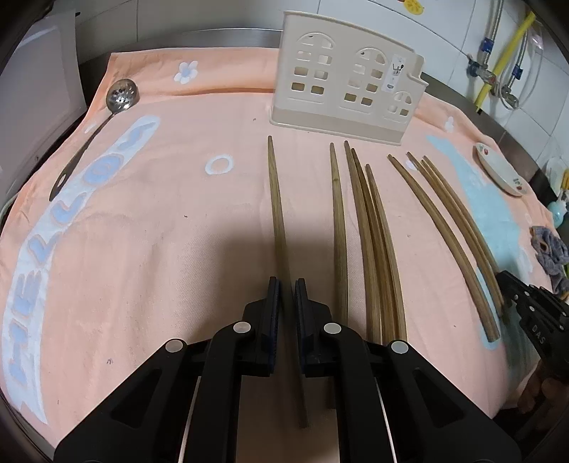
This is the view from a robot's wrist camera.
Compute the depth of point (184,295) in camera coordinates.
11.3 centimeters
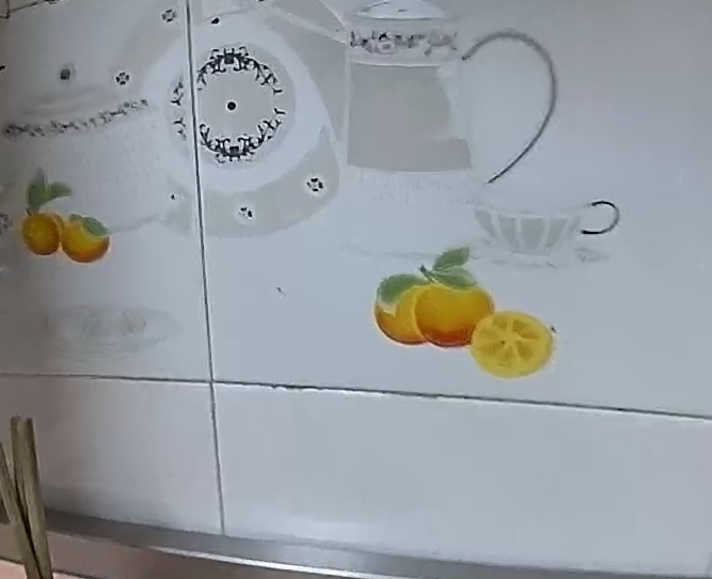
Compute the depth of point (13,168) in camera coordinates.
38.0 centimeters
